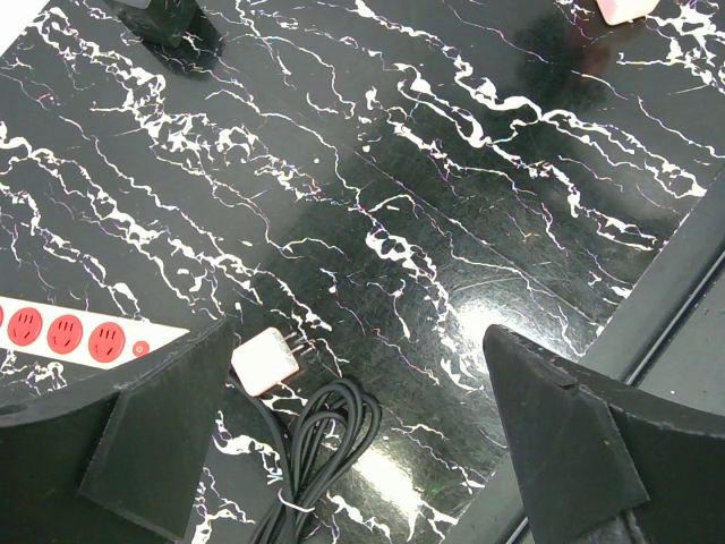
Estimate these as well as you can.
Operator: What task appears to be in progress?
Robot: Handling a plug near a power strip
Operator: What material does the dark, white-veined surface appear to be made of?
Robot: Polished black marble
Operator: Which sits closer to the camera, the spot at pixel (78,64) or the table located at (476,170), in this frame?
Robot: table located at (476,170)
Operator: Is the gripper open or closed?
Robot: The gripper is open.
Operator: Work out how far the spot at pixel (131,162) is from the white plug located at (267,360). (in cm) Digits only.
Robot: 27
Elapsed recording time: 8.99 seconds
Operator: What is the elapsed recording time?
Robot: 8.99 seconds
